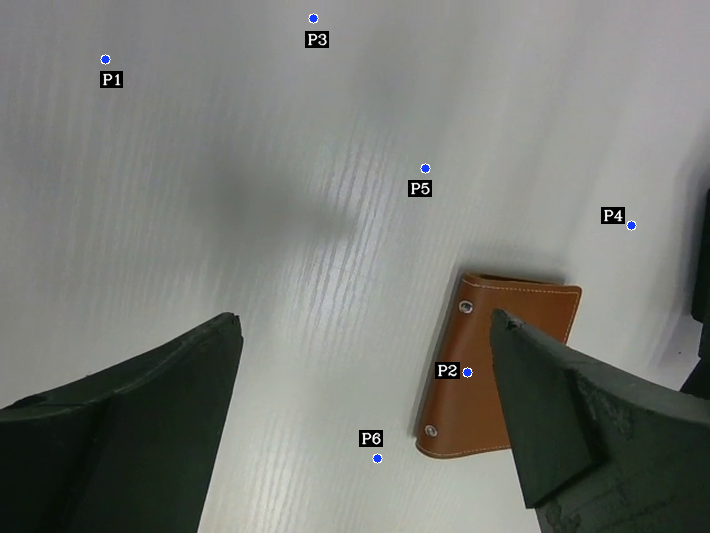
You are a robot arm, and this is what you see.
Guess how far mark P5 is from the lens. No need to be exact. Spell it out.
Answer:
nineteen centimetres
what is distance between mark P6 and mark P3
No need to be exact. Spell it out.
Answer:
twenty-two centimetres
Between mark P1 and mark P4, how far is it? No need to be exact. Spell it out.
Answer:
twenty-eight centimetres
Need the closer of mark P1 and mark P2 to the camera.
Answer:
mark P1
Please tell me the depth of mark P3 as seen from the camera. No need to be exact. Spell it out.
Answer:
sixteen centimetres
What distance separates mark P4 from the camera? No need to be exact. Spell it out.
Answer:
twenty-six centimetres
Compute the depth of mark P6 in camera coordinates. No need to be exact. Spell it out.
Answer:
twenty-four centimetres
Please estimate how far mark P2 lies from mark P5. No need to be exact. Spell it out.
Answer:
eleven centimetres
